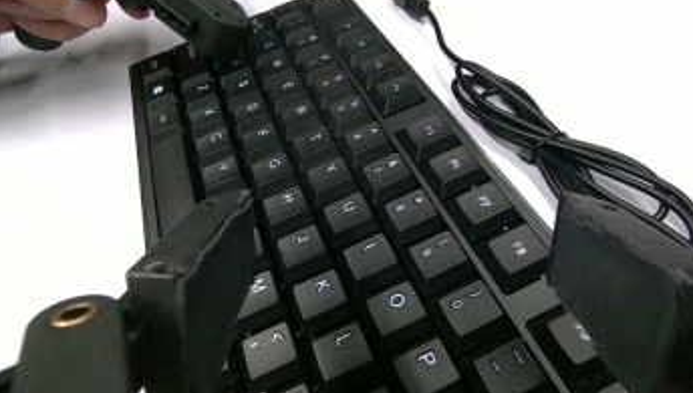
<question>Calculate the distance from the spot at <589, 89> to the spot at <127, 315>. Answer in meters. Return JSON.</question>
<answer>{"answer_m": 0.205}</answer>
<question>Tell me the distance from the viewpoint to the spot at <653, 204>. Answer in meters. Return JSON.</question>
<answer>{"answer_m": 0.153}</answer>
<question>Tell me how far into the scene the spot at <9, 347> sits, measured from the camera. Answer in meters. Return JSON.</question>
<answer>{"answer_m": 0.166}</answer>
